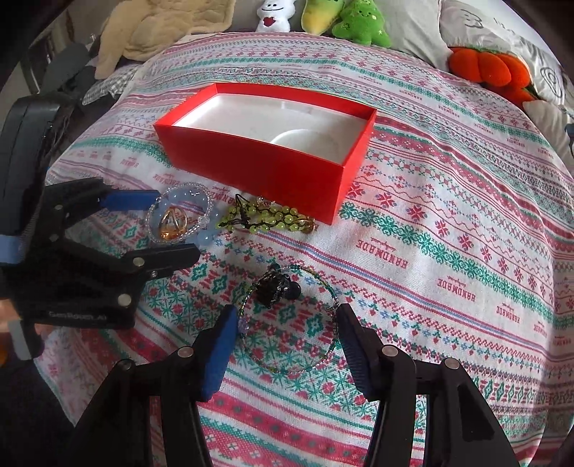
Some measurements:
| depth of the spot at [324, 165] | 11.5 centimetres |
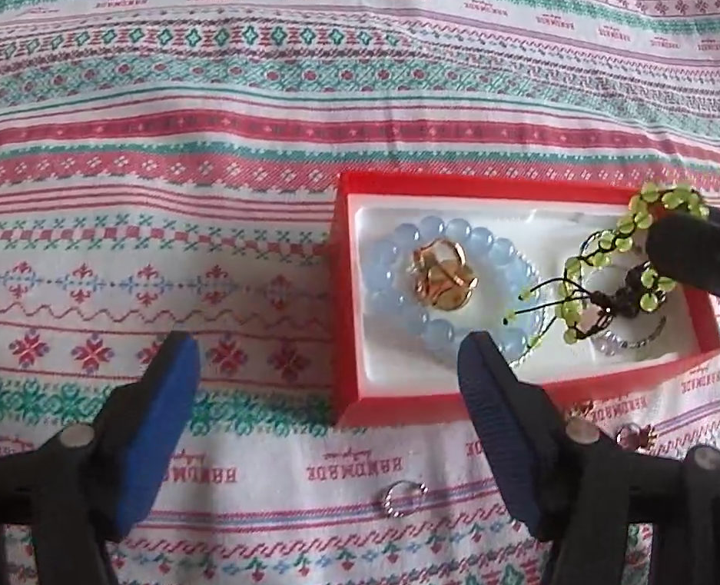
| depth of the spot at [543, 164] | 27.4 centimetres |
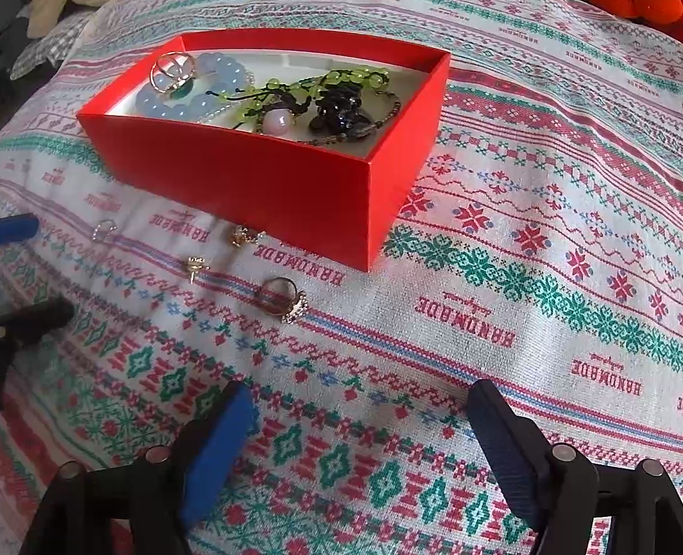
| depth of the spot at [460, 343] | 12.1 centimetres |
